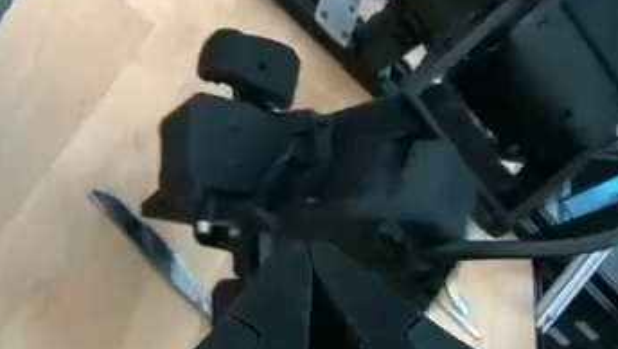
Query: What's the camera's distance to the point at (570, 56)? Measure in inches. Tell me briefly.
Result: The point at (570, 56) lies at roughly 9.5 inches from the camera.
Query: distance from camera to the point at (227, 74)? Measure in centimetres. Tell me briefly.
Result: The camera is separated from the point at (227, 74) by 34.3 centimetres.
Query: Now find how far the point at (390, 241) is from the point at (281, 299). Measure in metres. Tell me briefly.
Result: The Euclidean distance from the point at (281, 299) to the point at (390, 241) measures 0.142 metres.
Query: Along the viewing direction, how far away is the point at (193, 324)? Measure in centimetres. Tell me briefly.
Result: The depth of the point at (193, 324) is 39.1 centimetres.
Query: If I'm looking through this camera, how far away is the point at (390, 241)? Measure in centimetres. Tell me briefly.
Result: The z-distance from the camera to the point at (390, 241) is 21.7 centimetres.
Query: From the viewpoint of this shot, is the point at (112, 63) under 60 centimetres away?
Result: Yes.
